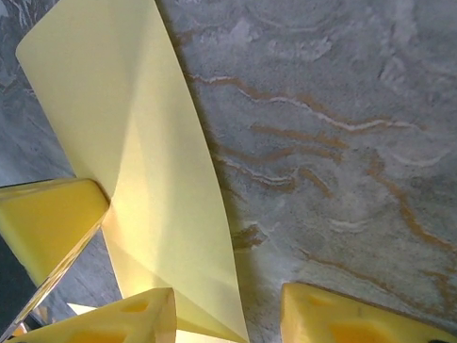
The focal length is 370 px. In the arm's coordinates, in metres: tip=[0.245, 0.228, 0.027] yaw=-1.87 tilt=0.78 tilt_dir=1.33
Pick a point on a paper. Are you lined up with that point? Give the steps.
Paper: at (98, 59)
Where the gripper would land, going straight down: (262, 274)
Offset right in the picture ≈ -0.064 m
Offset up in the picture ≈ 0.051 m
Picture right, in the arm's axes = (cos(yaw), sin(yaw)) = (cos(-1.87), sin(-1.87)) = (-0.295, -0.956)
Picture up, in the arm's axes = (-sin(yaw), cos(yaw)) = (0.956, -0.295)
Move = offset right × picture right + offset up × picture up = -0.064 × (-0.295, -0.956) + 0.051 × (0.956, -0.295) = (0.068, 0.046) m
Goal = tip + move = (0.245, 0.228) + (0.068, 0.046) = (0.313, 0.274) m
Length of the move = √(0.068² + 0.046²) = 0.082 m
Lined up (within 0.02 m)? 0.082 ≥ 0.02, so no
